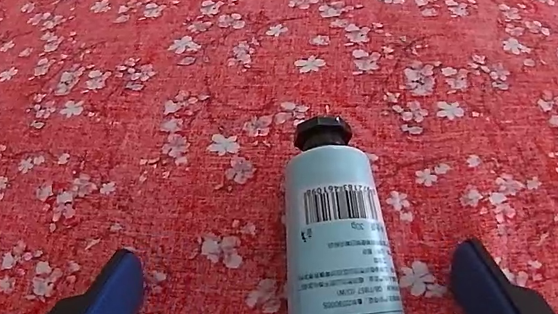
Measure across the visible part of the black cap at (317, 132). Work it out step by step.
True size ≈ 1.5 cm
Edge pixels: (295, 135), (349, 128)
Size in the image = sqrt((349 - 295)^2 + (135 - 128)^2) = 54 px
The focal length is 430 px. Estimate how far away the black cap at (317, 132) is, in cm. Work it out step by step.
Distance from the camera = focal length * true size / size in the image = 430 * 1.5 / 54 = 11.9 cm
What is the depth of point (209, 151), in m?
0.136
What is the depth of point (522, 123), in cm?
14.0
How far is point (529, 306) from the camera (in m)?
0.075
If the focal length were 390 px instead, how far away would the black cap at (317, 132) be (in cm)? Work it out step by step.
Distance from the camera = focal length * true size / size in the image = 390 * 1.5 / 54 = 10.8 cm
